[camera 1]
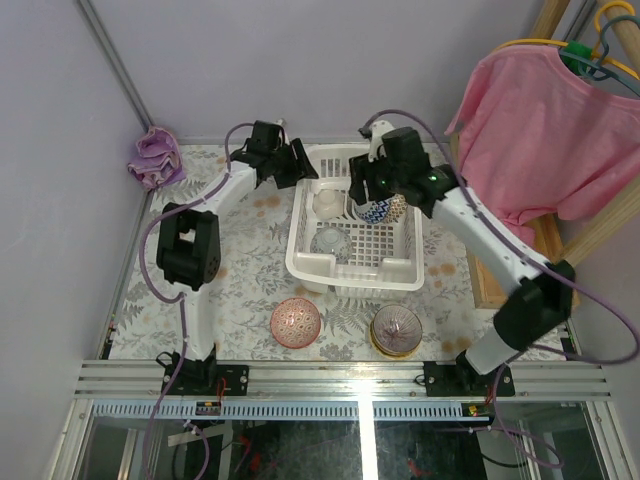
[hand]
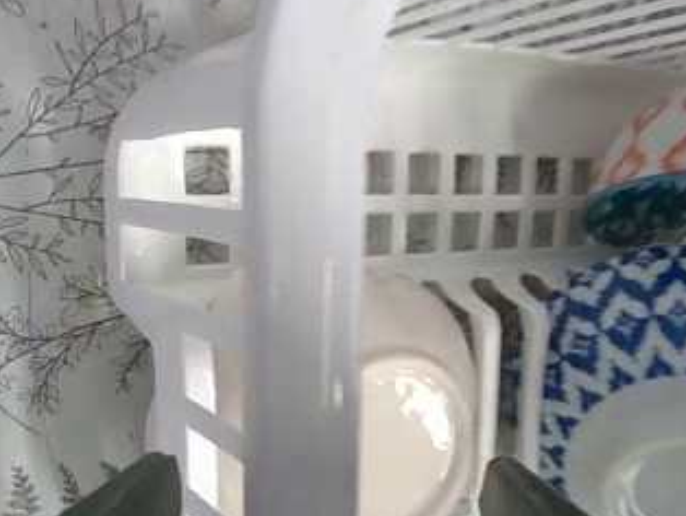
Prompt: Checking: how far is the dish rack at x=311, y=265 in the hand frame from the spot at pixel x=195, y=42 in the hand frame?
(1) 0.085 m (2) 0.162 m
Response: 2

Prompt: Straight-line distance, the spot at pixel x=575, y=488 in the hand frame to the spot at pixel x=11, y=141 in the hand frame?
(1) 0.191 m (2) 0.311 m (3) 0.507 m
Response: 1

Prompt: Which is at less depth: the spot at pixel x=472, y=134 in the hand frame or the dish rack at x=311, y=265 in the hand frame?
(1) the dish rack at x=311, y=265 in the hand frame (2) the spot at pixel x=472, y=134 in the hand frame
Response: 1

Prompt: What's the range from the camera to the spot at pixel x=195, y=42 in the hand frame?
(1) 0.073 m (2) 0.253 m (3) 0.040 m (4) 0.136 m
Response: 2

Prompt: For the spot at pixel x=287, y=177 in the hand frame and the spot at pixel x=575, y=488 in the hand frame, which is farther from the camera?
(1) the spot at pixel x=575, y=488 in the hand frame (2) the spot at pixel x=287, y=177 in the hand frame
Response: 1

